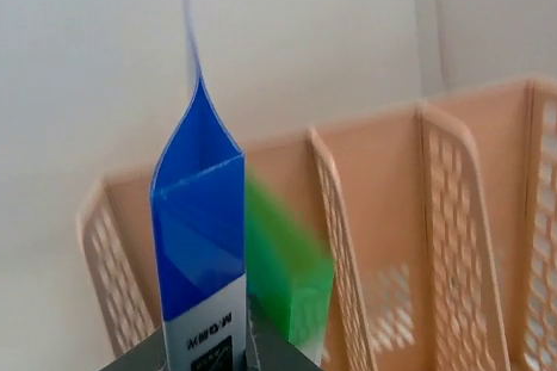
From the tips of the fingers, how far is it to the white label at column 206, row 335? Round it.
roughly 6 cm
